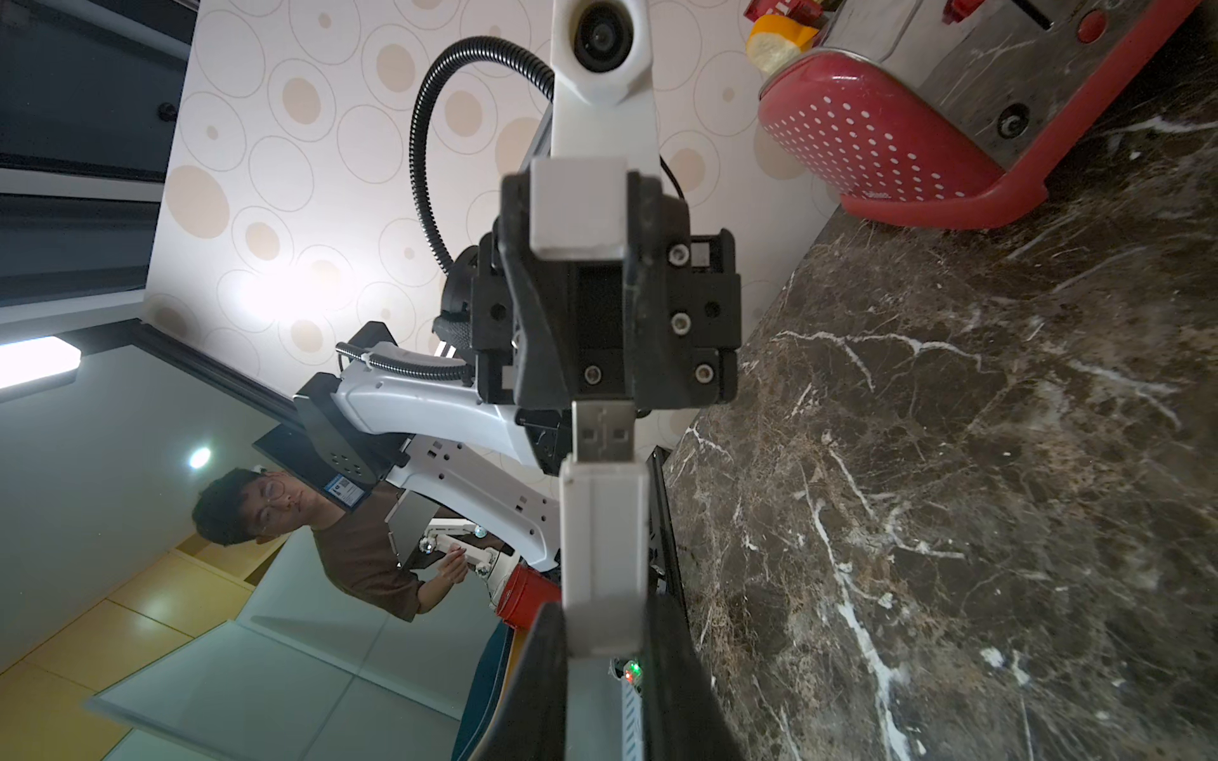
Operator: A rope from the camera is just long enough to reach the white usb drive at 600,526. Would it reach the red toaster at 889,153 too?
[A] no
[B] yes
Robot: [A]
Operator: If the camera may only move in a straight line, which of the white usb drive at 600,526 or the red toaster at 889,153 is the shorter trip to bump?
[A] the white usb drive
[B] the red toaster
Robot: [A]
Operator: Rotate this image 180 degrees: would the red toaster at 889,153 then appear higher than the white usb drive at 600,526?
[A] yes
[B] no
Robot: [B]
